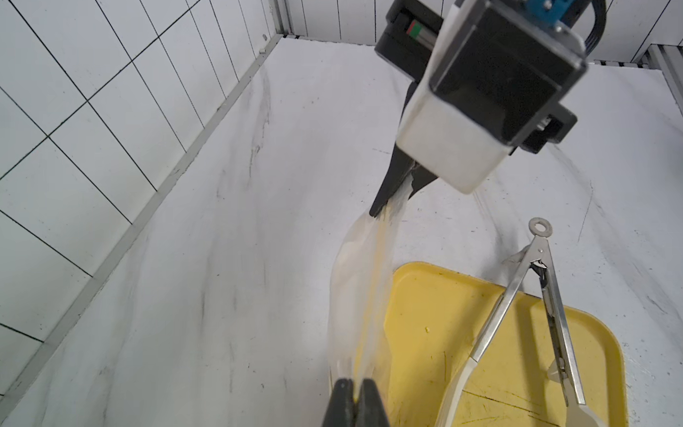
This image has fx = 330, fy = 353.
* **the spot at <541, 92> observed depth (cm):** 7.9
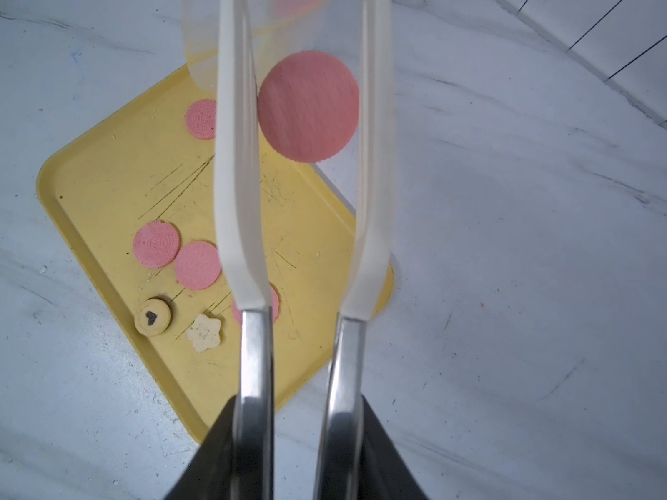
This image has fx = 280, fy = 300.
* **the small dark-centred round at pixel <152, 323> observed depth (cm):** 22.5
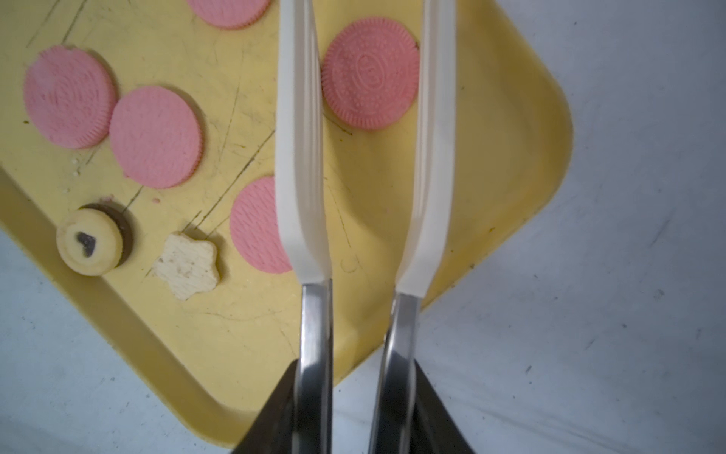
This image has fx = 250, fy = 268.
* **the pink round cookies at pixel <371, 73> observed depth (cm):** 11.2
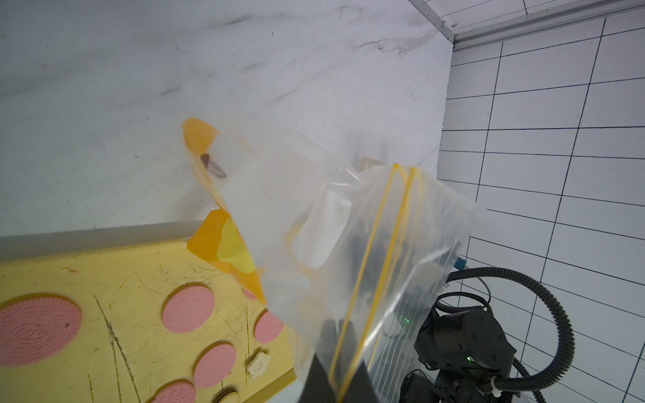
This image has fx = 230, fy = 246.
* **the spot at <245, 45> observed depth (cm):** 21.8
